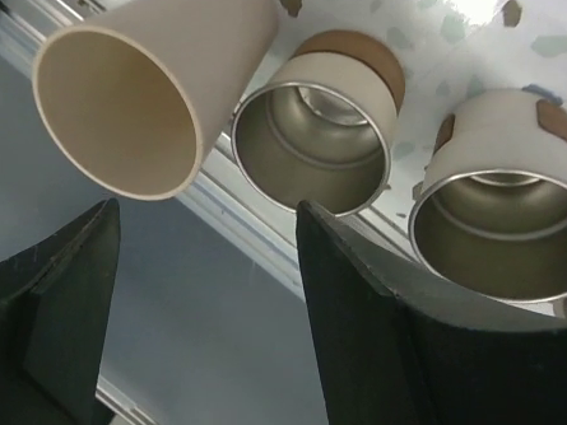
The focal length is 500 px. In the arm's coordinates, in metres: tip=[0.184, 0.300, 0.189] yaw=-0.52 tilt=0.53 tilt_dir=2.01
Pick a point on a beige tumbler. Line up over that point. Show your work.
Beige tumbler: pixel (140, 85)
Where the gripper would land: (311, 74)
Offset right in the image ≈ -0.085 m
Offset up in the image ≈ -0.017 m
Image right, in the arm's axes = (cos(yaw), sin(yaw)) = (cos(-0.52), sin(-0.52)) = (0.868, -0.497)
Image up, in the arm's axes = (-sin(yaw), cos(yaw)) = (0.497, 0.868)
Move = offset right * image right + offset up * image up = -0.085 * (0.868, -0.497) + (-0.017) * (0.497, 0.868) = (-0.082, 0.027) m
Goal = tip + move = (0.184, 0.300) + (-0.082, 0.027) = (0.102, 0.327) m
Distance to move = sqrt((-0.082)^2 + 0.027^2) = 0.086 m
Lined up before moving (within 0.02 m)? 0.086 >= 0.02, so no
